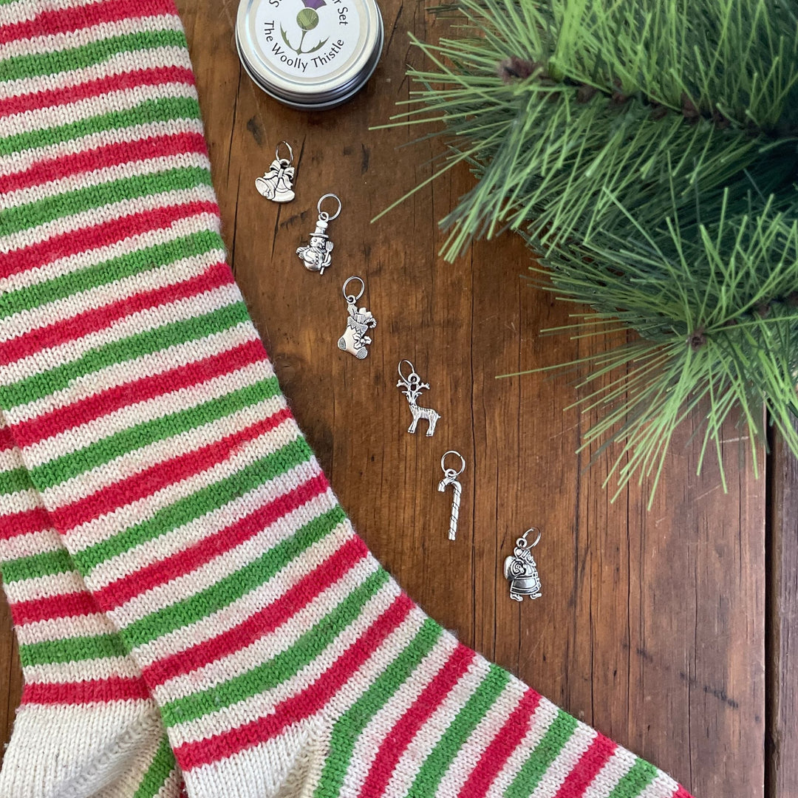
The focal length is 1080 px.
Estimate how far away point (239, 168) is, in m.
0.376
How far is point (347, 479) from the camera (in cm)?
37.3
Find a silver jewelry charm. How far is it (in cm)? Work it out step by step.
Position in the image: (457, 489)
Edge pixels: (451, 449), (453, 539)
Size in the image = √((453 - 451)² + (539 - 449)²) = 90 px
Actual size ≈ 3.1 cm
Distance from the camera = focal length × actual size / size in the image = 1080 × 3.1 / 90 = 37.2 cm
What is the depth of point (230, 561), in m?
0.352
